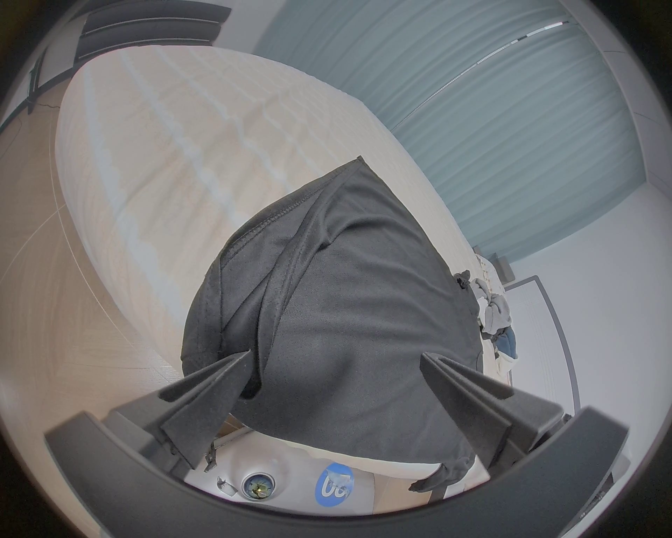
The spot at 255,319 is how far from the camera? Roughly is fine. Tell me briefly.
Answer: In camera coordinates, the spot at 255,319 has a depth of 11cm.
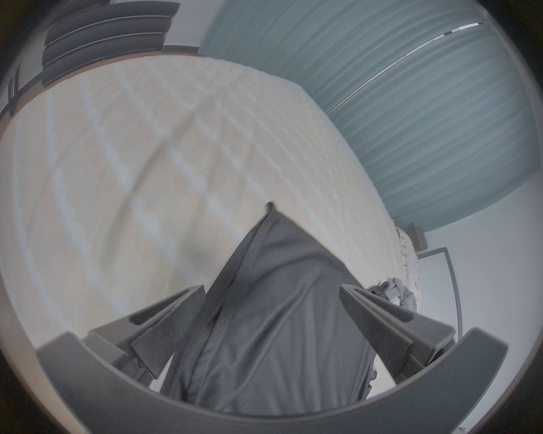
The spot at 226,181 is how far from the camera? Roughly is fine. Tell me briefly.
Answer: In camera coordinates, the spot at 226,181 has a depth of 21cm.
